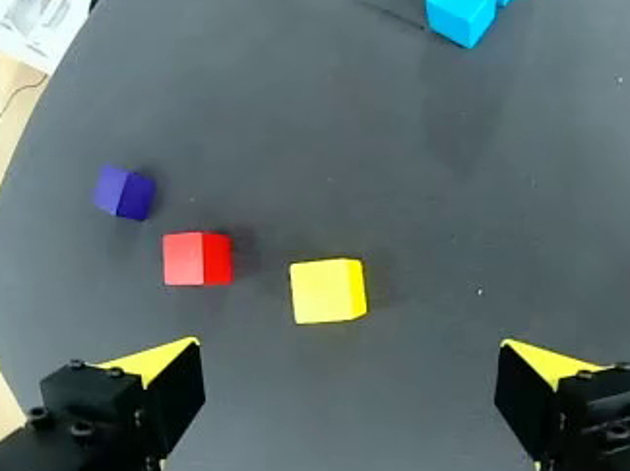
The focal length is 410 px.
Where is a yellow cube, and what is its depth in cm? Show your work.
Location: (330, 289)
Opposite edges: (325, 260), (331, 321)
Span in the image = √((331 − 325)² + (321 − 260)²) = 61 px
Physical span ≈ 3.0 cm
Distance from the camera = focal length × physical span / span in the image = 410 × 3.0 / 61 = 20.2 cm
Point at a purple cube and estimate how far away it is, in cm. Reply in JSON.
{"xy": [123, 192], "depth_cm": 24.5}
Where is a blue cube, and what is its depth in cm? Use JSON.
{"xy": [458, 14], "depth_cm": 20.2}
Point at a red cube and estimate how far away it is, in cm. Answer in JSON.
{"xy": [196, 256], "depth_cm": 21.8}
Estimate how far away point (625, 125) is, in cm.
19.3
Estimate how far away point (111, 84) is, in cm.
30.5
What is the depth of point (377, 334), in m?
0.21
